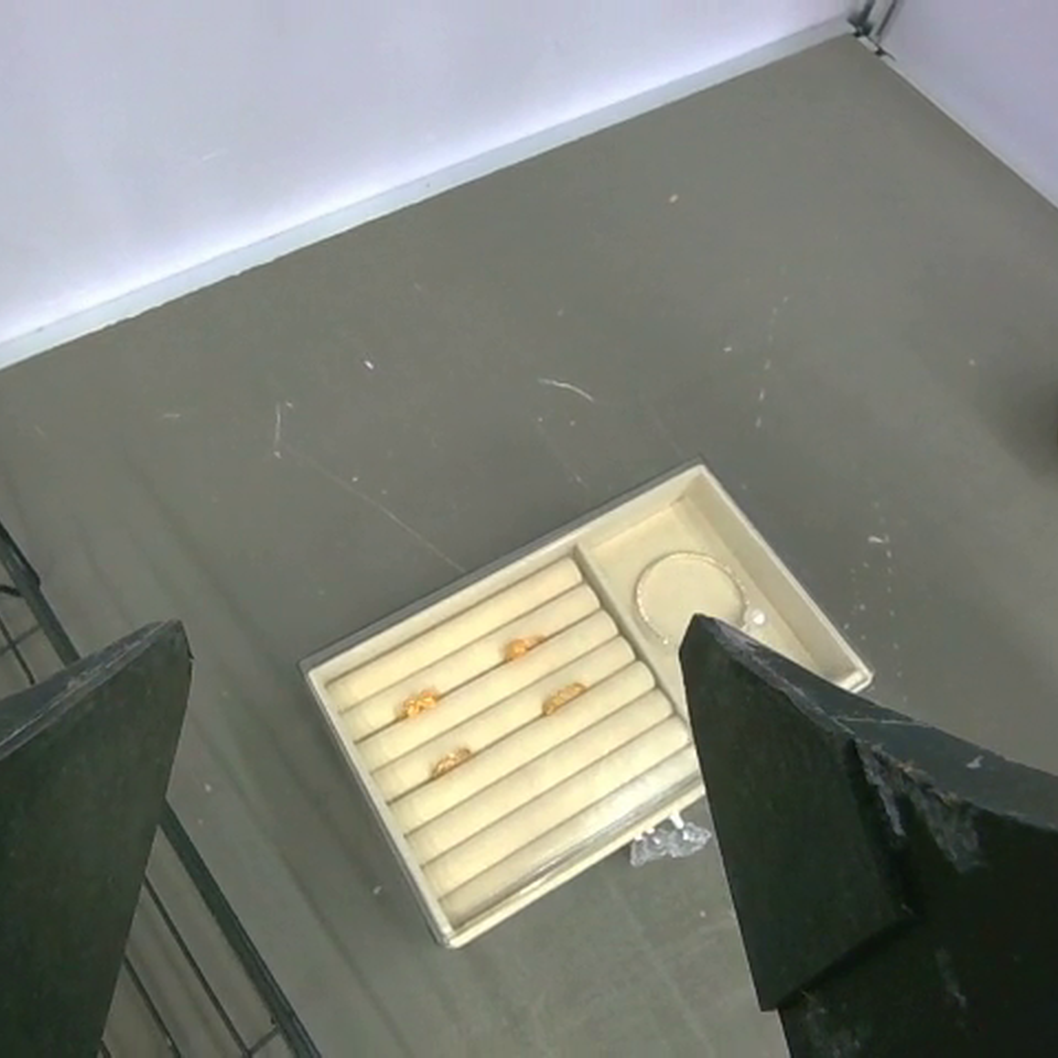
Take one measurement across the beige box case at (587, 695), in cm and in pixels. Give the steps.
Physical size: about 22.7 cm
Endpoints: (374, 807), (800, 584)
Apparent size = sqrt((800 - 374)^2 + (807 - 584)^2) = 481 px
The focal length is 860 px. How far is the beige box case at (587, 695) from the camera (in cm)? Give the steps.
Distance from the camera = focal length * physical size / apparent size = 860 * 22.7 / 481 = 40.6 cm
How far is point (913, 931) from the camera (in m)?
0.077
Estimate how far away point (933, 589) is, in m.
0.524
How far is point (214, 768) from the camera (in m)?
0.472
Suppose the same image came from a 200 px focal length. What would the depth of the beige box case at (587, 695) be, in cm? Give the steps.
Distance from the camera = focal length * physical size / apparent size = 200 * 22.7 / 481 = 9.4 cm
